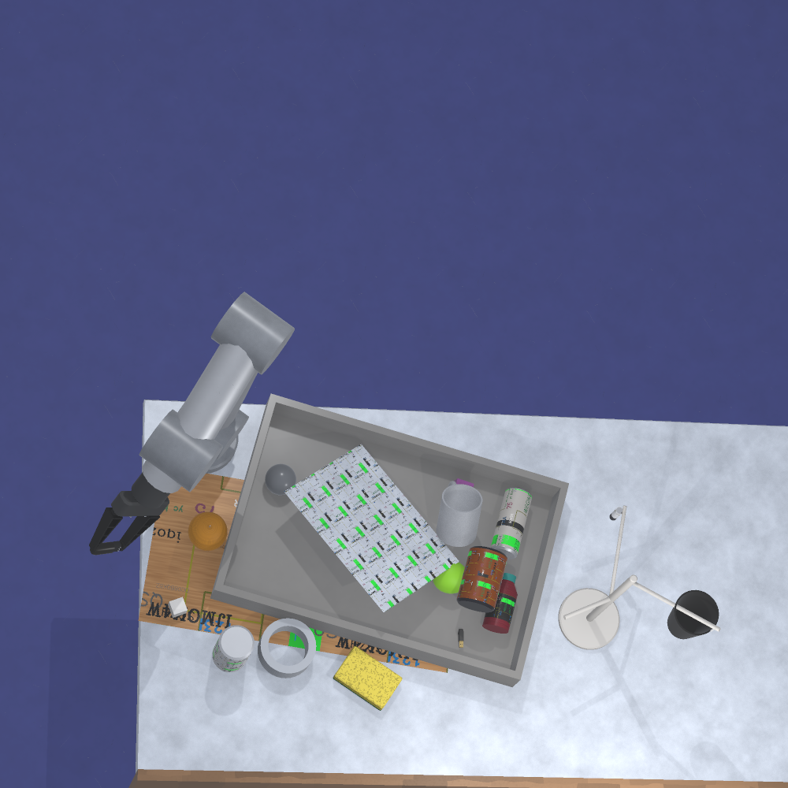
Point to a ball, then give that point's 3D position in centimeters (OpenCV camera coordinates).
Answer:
(280,478), at (-21.6, 16.1, 519.2)

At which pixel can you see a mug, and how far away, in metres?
(459, 514), 5.145 metres

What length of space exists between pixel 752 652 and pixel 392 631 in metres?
0.710

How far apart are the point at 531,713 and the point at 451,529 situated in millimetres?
386

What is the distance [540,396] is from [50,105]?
1.297 meters

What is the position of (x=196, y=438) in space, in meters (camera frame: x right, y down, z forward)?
(-0.342, 0.077, 4.739)

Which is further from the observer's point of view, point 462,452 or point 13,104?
point 13,104

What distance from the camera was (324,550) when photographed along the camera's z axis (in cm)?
522.7

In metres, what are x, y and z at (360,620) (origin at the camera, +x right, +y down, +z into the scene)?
(-0.064, 0.430, 5.199)

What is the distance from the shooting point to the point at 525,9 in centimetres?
649.8

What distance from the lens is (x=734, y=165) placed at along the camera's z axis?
647.2 centimetres

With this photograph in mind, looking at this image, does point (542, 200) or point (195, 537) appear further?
point (542, 200)

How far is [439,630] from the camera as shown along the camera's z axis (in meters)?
5.219

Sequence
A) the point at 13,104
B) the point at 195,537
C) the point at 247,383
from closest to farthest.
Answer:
the point at 247,383
the point at 195,537
the point at 13,104

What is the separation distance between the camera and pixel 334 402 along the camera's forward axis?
6135 millimetres

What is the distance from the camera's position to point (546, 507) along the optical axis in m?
5.326

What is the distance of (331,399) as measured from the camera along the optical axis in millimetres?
6136

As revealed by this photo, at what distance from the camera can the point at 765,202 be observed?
6457 millimetres

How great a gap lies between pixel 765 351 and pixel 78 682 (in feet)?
5.791
